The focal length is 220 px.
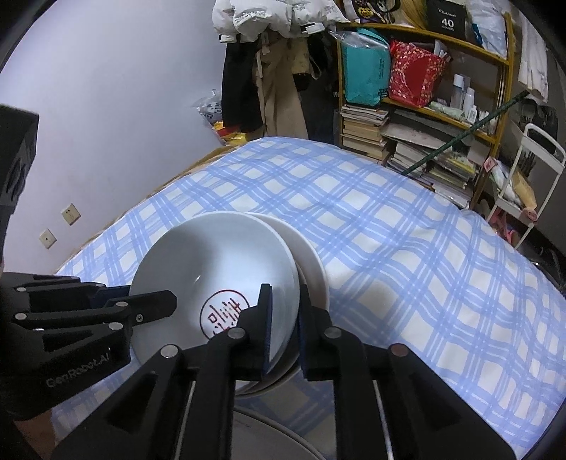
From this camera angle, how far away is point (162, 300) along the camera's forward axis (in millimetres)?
122

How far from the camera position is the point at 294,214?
264mm

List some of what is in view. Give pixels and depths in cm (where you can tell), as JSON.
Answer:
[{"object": "grey plate", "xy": [283, 439]}, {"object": "cluttered bookshelf", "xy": [424, 117], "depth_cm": 62.6}]

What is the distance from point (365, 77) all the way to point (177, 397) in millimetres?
915

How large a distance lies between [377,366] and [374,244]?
17.7cm

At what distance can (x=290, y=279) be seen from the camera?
0.364 ft

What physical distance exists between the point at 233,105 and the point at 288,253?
959 mm

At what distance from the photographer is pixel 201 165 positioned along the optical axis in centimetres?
43.3

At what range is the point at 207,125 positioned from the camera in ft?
3.328

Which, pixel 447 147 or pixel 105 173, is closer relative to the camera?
pixel 447 147

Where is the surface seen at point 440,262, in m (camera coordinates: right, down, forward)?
(0.171, 0.030, 0.190)

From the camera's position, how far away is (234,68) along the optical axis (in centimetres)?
71.5

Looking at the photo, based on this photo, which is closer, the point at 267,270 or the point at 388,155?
the point at 267,270

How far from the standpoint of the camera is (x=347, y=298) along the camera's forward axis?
178 mm

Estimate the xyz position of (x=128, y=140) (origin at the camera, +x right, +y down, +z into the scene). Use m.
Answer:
(-0.736, -0.451, 0.778)

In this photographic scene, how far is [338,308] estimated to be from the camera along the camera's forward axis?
0.174 meters

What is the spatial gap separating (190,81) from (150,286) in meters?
1.102

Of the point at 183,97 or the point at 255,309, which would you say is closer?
the point at 255,309
